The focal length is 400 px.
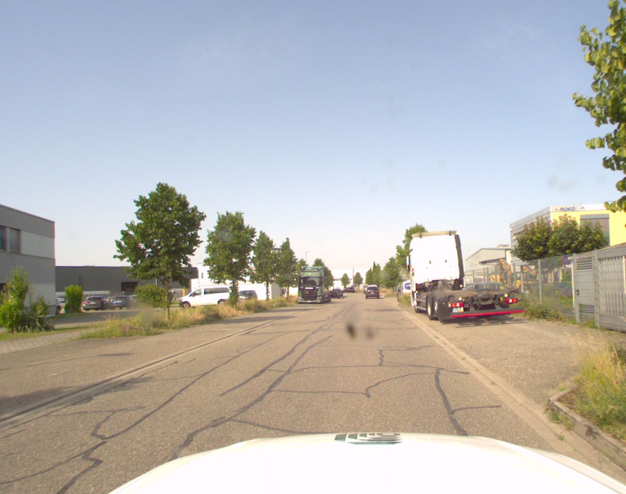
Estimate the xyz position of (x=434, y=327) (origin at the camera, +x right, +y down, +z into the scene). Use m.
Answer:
(4.04, 2.62, 12.61)

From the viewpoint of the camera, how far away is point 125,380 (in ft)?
24.2

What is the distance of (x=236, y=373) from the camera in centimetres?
716

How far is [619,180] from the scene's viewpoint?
295cm

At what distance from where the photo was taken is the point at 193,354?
9.86 m

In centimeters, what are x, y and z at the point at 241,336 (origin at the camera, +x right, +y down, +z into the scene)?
(-222, 290, 1319)

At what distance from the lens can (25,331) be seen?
15617 mm

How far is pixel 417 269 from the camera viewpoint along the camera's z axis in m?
19.2

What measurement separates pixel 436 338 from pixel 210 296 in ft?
93.9

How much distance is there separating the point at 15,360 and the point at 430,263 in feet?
51.4

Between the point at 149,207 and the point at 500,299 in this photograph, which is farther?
the point at 149,207

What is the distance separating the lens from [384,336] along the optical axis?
1119 cm

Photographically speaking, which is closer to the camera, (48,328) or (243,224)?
(48,328)

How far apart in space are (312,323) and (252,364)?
8.45 meters

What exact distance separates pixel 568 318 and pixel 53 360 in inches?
553

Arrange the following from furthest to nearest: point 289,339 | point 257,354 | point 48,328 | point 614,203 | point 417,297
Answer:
point 417,297, point 48,328, point 289,339, point 257,354, point 614,203

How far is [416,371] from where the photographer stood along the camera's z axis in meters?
6.56

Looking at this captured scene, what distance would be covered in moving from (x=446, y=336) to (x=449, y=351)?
7.45 feet

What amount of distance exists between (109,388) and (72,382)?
3.59 feet

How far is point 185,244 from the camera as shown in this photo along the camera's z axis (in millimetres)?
16687

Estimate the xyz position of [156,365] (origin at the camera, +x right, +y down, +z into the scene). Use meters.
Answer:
(-3.26, 2.51, 8.85)

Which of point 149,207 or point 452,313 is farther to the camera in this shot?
point 149,207

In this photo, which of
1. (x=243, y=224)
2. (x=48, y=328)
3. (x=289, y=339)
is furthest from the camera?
(x=243, y=224)
